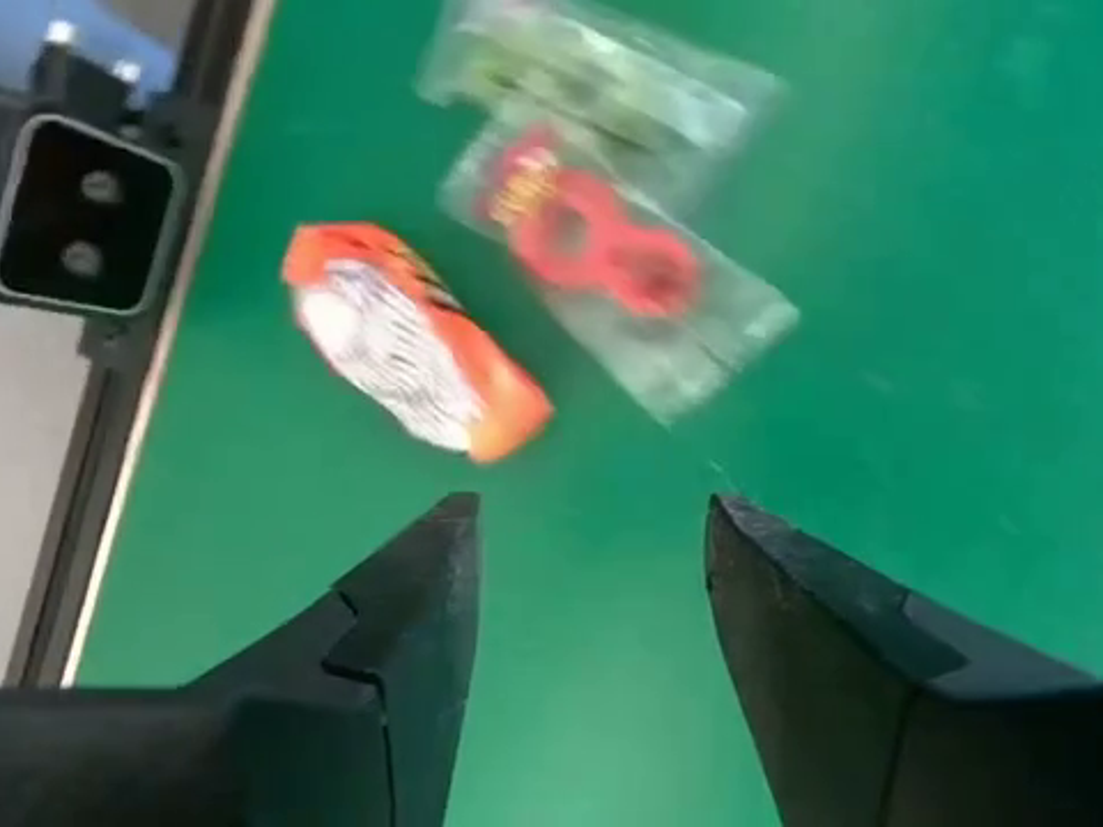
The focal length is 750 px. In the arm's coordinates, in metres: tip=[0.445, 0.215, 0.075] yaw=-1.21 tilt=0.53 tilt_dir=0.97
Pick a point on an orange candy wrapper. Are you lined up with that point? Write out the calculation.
Orange candy wrapper: at (378, 311)
Spot straight below the gripper: (678, 512)
Gap right in the picture: about -0.065 m
Gap up in the picture: about 0.045 m
Picture right, in the arm's axes = (cos(yaw), sin(yaw)) = (cos(-1.21), sin(-1.21)) = (0.353, -0.936)
Picture up, in the arm's axes = (-sin(yaw), cos(yaw)) = (0.936, 0.353)
Move = gap right * picture right + gap up * picture up = -0.065 * (0.353, -0.936) + 0.045 * (0.936, 0.353) = (0.019, 0.077) m
New position = tip + move = (0.445, 0.215) + (0.019, 0.077) = (0.464, 0.292) m
Distance to move = sqrt(0.019^2 + 0.077^2) = 0.079 m
Lined up (within 0.02 m)? 0.079 >= 0.02, so no
